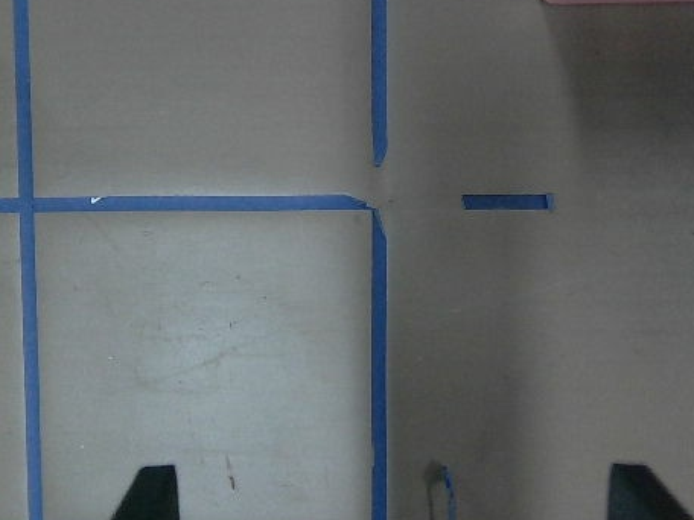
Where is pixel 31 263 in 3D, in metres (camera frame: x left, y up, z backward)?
(0.215, -0.002, -0.480)

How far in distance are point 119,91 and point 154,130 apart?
34 mm

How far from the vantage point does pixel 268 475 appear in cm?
49.6

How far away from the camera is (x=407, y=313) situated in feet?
1.582

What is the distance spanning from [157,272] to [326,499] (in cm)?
19.5

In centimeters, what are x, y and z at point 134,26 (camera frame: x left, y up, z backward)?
(14.1, 15.5, -46.1)

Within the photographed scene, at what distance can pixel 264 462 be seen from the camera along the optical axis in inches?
19.49

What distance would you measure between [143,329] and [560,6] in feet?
1.158

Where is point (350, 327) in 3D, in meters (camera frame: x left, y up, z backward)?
(-0.003, -0.046, -0.484)

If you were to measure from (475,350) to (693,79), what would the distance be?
9.08 inches

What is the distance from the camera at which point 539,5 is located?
0.457 meters

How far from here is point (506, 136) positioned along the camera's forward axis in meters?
0.468

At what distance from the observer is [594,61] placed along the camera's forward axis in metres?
0.461

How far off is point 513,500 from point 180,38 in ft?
1.272

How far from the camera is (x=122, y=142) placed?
1.543 feet

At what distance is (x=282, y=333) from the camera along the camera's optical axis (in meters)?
0.484

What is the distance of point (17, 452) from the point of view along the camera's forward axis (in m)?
0.495

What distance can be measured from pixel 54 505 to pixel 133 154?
0.251 metres
